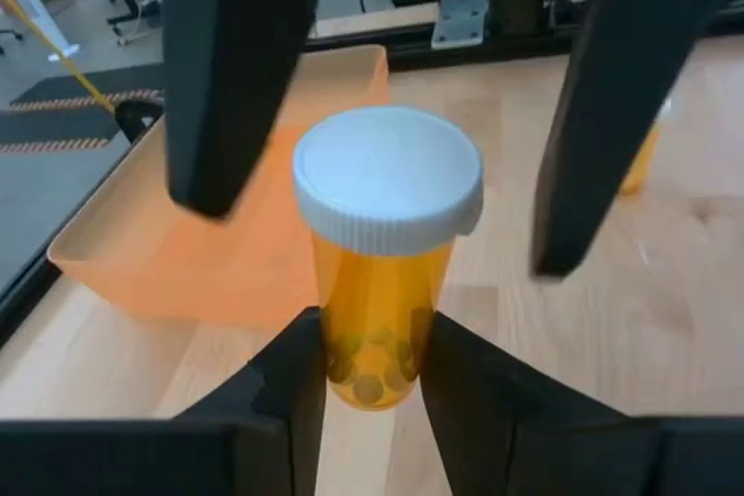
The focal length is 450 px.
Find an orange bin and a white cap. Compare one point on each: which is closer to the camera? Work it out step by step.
Orange bin: pixel (168, 276), depth ~ 24.7 cm
White cap: pixel (386, 159), depth ~ 6.1 cm
Compare the depths: 6.1 < 24.7
Closer: white cap
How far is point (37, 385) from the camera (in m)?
0.296
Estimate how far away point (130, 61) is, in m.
3.292
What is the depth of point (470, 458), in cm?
7.4
